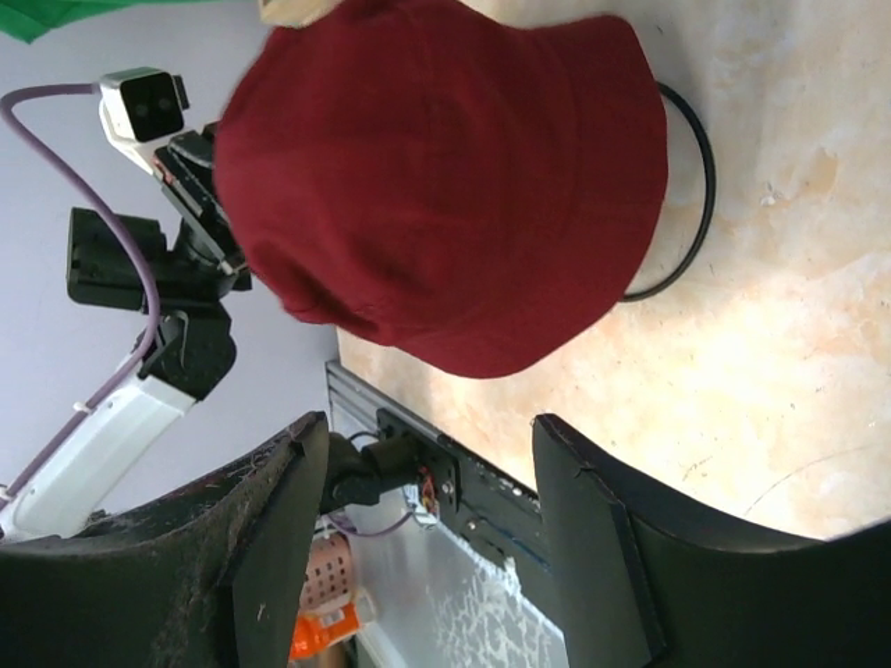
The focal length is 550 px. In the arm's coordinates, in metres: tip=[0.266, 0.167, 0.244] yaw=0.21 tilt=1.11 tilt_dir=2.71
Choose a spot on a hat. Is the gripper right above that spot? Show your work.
Hat: at (433, 167)
Going straight down, the gripper lands at: (829, 308)
Error right in the picture ≈ -0.059 m
Error up in the picture ≈ 0.064 m
Picture right, in the arm's axes = (cos(yaw), sin(yaw)) = (cos(0.21), sin(0.21)) = (0.978, 0.208)
Picture up, in the arm's axes = (-sin(yaw), cos(yaw)) = (-0.208, 0.978)
Move = error right × picture right + error up × picture up = -0.059 × (0.978, 0.208) + 0.064 × (-0.208, 0.978) = (-0.071, 0.050) m
Goal = tip + move = (0.266, 0.167) + (-0.071, 0.050) = (0.195, 0.217) m
Distance to move = √((-0.071)² + 0.050²) = 0.087 m
Lined up (within 0.02 m)? 0.087 ≥ 0.02, so no
